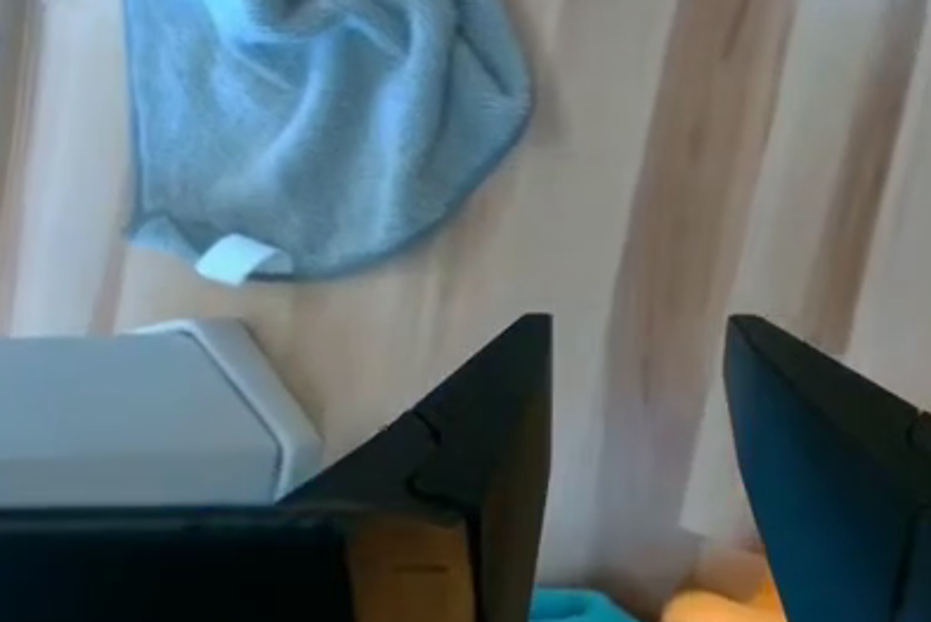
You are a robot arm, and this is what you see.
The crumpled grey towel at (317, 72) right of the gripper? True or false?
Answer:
False.
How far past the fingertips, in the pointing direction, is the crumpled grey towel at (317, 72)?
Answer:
207 mm.
